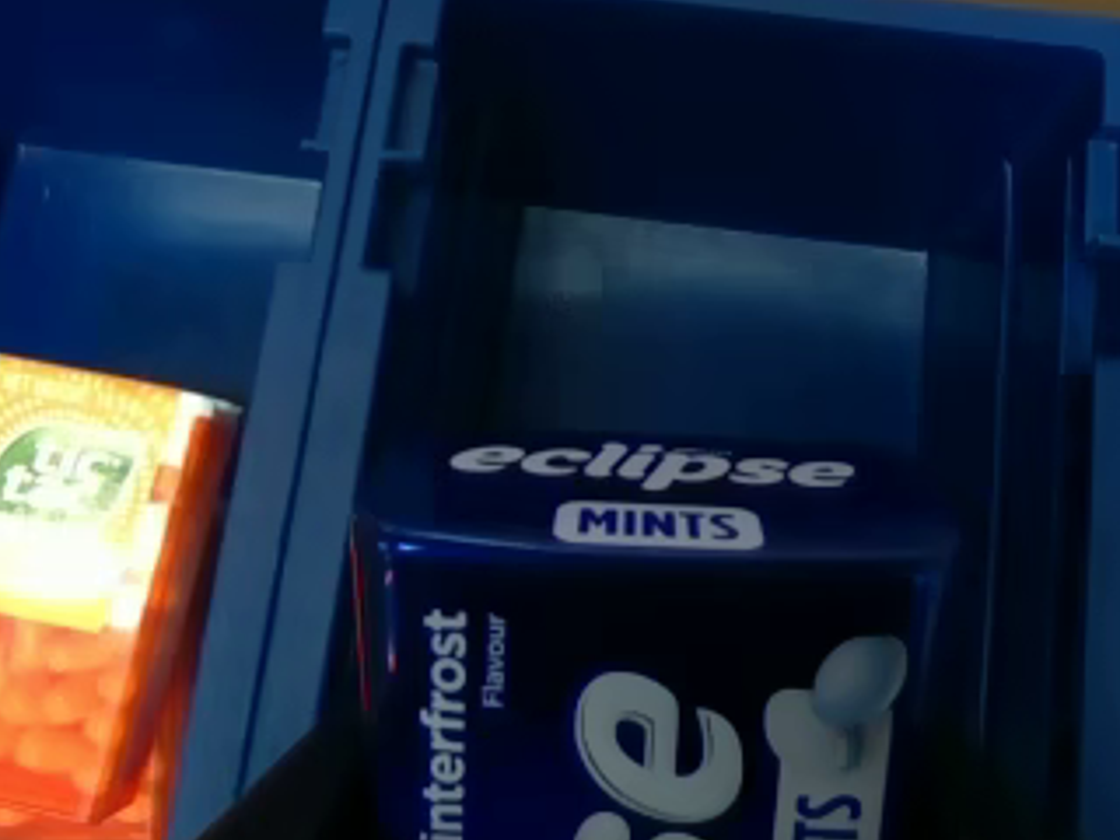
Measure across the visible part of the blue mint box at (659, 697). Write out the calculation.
Physical size ≈ 3.3 cm
Edge pixels: (370, 701), (923, 695)
Size in the image = √((923 - 370)² + (701 - 695)²) = 553 px
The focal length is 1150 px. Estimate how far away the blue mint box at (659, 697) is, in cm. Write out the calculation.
Depth = focal length × physical size / size in the image = 1150 × 3.3 / 553 = 6.9 cm
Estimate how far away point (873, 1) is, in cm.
15.1
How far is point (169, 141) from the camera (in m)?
0.212
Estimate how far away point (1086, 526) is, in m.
0.136
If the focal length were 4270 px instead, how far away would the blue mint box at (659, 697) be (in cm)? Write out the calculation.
Depth = focal length × physical size / size in the image = 4270 × 3.3 / 553 = 25.5 cm
